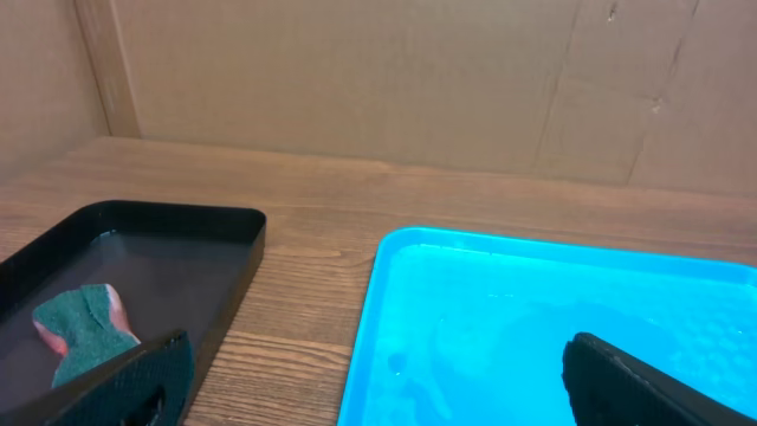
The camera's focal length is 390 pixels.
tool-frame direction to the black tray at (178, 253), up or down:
down
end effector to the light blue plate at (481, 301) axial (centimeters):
21.1
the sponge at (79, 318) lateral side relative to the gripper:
left
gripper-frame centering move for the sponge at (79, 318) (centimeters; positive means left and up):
+21.0, -11.1
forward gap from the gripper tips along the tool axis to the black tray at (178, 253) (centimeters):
25.4
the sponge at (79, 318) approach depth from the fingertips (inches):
5.3
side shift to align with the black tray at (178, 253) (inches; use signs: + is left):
+7.9
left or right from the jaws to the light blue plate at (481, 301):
right
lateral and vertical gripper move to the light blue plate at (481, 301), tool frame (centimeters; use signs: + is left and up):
-9.4, -15.4
